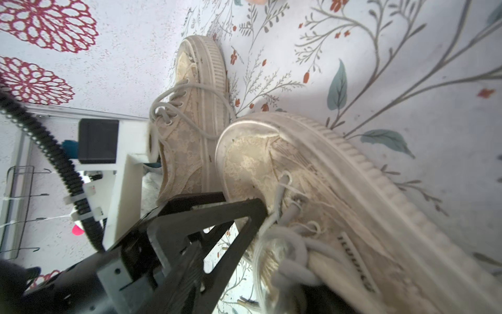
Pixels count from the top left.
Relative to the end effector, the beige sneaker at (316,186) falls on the right.
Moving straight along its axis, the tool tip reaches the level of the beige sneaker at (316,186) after 24 millimeters.
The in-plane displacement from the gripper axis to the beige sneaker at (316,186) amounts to 40 millimeters to the right and 24 millimeters up.
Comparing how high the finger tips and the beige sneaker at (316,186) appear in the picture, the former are lower.
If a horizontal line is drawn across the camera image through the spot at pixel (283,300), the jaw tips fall above it.
